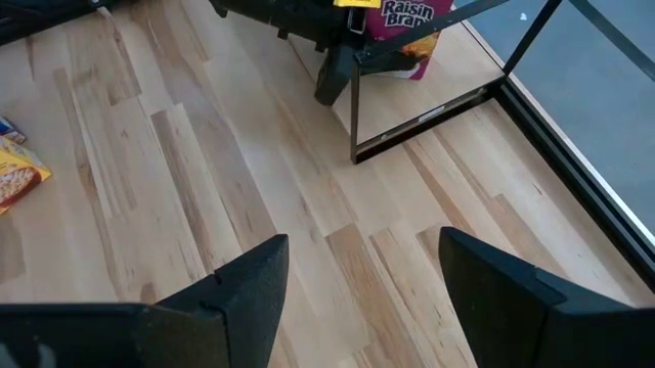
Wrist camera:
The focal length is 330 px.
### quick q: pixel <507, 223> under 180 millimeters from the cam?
No

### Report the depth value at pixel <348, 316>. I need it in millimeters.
Approximately 341 millimeters.

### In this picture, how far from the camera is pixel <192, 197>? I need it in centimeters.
It's 39.2 centimeters away.

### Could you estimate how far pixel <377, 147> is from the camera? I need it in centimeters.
Estimated at 40.3 centimeters.

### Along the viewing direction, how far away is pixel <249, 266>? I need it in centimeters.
7.7 centimeters from the camera.

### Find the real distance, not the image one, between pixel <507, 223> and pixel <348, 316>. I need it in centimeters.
Around 20.2 centimeters, point to point.

